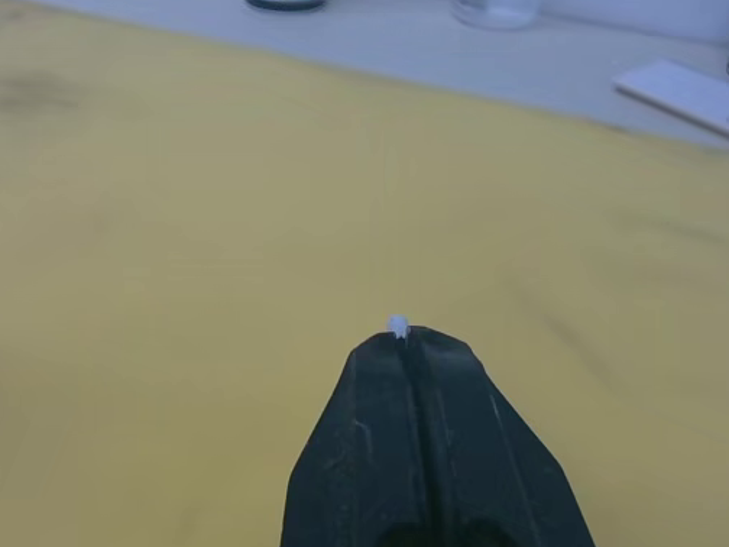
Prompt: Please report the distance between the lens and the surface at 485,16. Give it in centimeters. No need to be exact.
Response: Around 40 centimeters.

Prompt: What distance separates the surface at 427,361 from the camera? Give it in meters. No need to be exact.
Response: Approximately 0.08 meters.

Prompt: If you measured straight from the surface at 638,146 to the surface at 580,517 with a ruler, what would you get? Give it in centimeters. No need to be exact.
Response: About 23 centimeters.

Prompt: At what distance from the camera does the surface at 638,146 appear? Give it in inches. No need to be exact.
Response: 10 inches.

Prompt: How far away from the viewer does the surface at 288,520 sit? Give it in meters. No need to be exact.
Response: Estimated at 0.06 meters.

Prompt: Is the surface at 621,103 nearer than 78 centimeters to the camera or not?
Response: Yep

